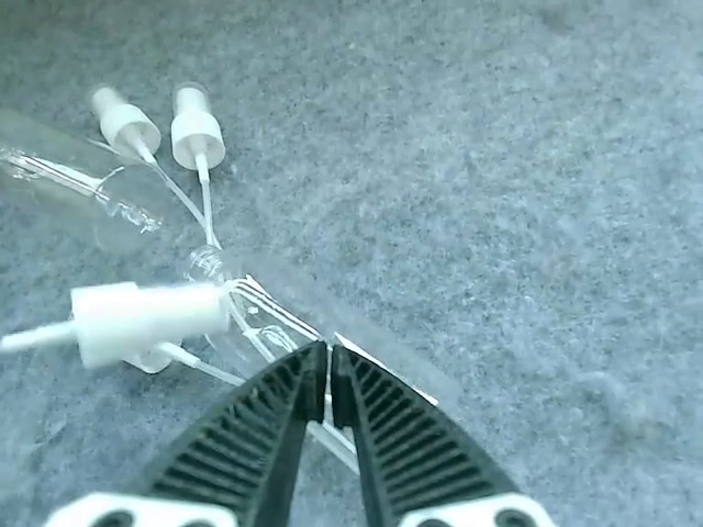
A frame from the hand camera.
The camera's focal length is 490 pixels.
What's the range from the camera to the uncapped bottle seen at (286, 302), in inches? 7.9
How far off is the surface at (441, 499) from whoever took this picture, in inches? 3.1
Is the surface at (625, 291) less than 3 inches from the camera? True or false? false
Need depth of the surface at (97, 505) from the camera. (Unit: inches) 2.8
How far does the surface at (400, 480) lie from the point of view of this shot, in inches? 3.3
